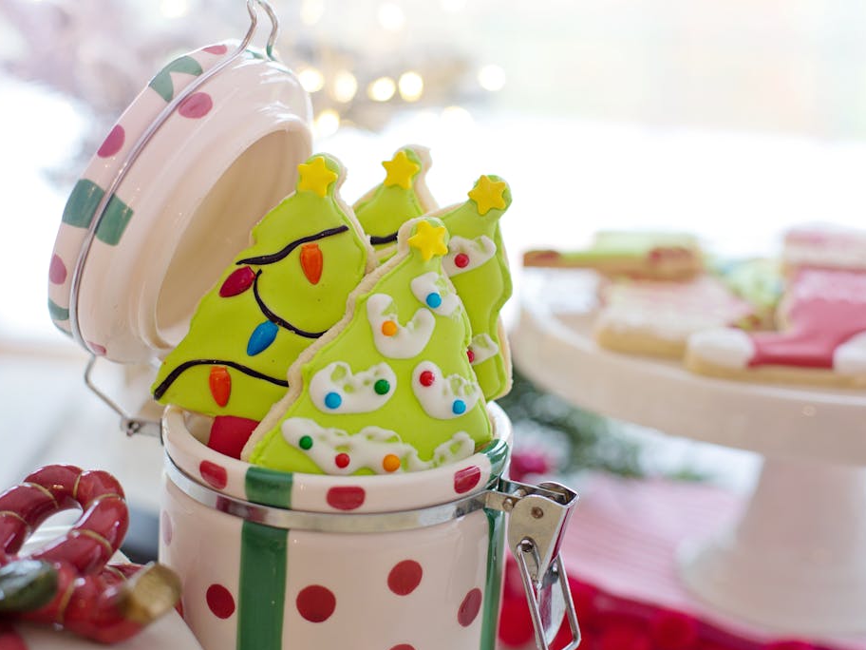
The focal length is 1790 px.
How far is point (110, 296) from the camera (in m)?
0.530
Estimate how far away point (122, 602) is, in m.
0.487
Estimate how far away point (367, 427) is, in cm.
52.4
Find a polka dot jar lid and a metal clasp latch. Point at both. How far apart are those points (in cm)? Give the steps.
Polka dot jar lid: at (174, 198), depth: about 52.7 cm
Metal clasp latch: at (540, 557), depth: about 55.0 cm
Offset across the image: about 15.4 cm
Depth offset = 55.0 - 52.7 = 2.3 cm
Straight-line distance = sqrt(offset across the image^2 + depth offset^2) = sqrt(15.4^2 + 2.3^2) = 15.6 cm
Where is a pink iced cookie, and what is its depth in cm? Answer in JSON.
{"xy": [815, 334], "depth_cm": 76.0}
